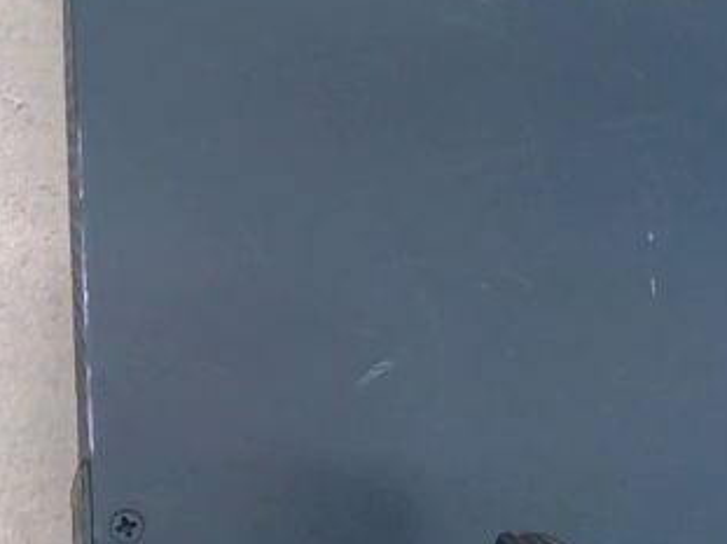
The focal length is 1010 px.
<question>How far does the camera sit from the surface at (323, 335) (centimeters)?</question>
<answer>about 17.9cm</answer>
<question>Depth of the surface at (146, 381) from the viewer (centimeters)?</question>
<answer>about 16.7cm</answer>
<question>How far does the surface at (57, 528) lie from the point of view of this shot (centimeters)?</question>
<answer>about 19.4cm</answer>
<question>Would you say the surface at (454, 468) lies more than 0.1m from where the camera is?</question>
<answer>yes</answer>
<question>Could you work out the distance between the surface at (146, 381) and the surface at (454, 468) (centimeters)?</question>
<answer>about 5.7cm</answer>
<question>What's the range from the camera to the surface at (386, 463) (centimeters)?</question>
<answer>about 17.5cm</answer>
